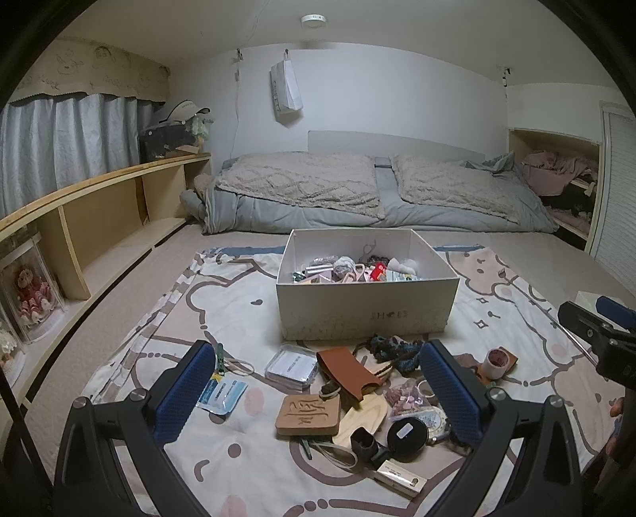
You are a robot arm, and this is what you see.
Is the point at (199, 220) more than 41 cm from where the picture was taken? Yes.
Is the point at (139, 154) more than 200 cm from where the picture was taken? No.
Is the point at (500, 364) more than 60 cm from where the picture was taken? No.
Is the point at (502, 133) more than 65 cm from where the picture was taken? Yes.
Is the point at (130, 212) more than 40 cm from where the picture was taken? Yes.
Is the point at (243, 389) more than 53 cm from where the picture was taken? No.
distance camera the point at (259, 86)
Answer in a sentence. The point at (259, 86) is at a depth of 102.4 cm.
